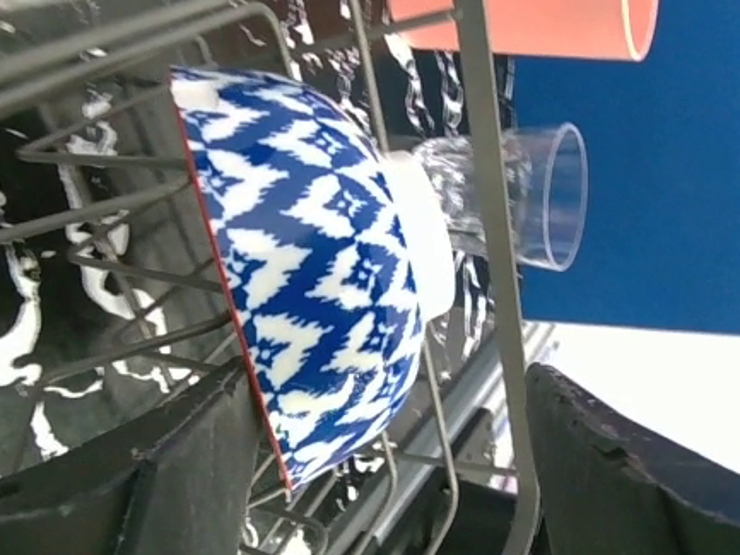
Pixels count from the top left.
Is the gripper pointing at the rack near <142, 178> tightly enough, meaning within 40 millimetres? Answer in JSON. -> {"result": false}
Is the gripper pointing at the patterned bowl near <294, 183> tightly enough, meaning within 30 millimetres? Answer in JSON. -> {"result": false}
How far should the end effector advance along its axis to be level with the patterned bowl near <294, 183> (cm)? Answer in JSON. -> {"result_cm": 2.0}
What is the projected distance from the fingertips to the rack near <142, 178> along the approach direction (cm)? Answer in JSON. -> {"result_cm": 9.8}
